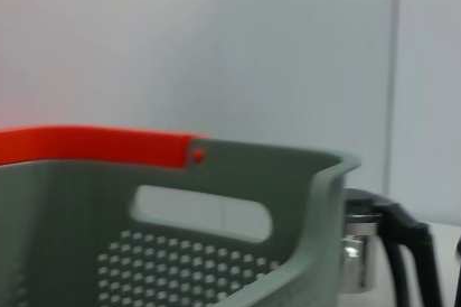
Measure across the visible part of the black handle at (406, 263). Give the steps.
True span ~ 3.7 cm
Edges: (390, 267), (434, 257)
Apparent span = sqrt((434 - 390)**2 + (267 - 257)**2) = 45 px
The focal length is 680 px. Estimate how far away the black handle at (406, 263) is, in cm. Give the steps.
Distance from the camera = focal length * true span / apparent span = 680 * 3.7 / 45 = 55.9 cm
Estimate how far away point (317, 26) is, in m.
0.78
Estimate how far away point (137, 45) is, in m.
0.56
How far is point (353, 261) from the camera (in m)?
0.57
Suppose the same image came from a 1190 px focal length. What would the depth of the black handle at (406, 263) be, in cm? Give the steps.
Distance from the camera = focal length * true span / apparent span = 1190 * 3.7 / 45 = 97.8 cm
